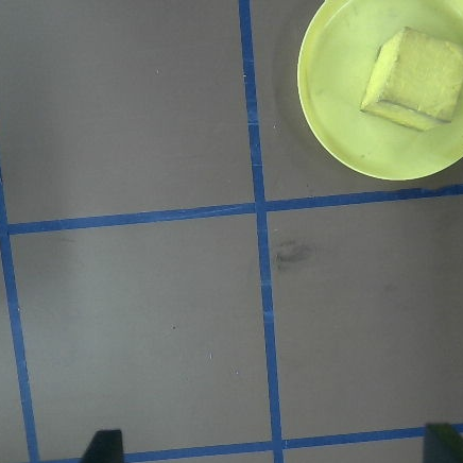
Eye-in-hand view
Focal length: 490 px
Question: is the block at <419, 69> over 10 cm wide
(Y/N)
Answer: N.

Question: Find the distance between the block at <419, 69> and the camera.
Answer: About 38.9 cm.

